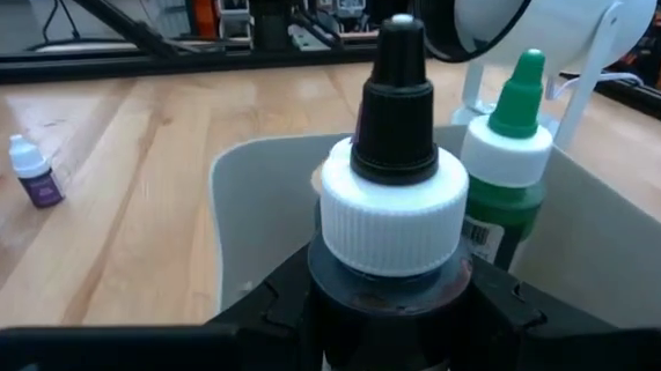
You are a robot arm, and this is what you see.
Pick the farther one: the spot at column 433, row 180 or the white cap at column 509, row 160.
the white cap at column 509, row 160
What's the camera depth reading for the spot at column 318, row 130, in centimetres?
35.2 cm
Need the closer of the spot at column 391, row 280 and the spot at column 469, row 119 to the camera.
the spot at column 391, row 280
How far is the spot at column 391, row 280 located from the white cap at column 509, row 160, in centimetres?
6.6 cm
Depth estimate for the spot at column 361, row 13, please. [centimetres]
198.3 cm
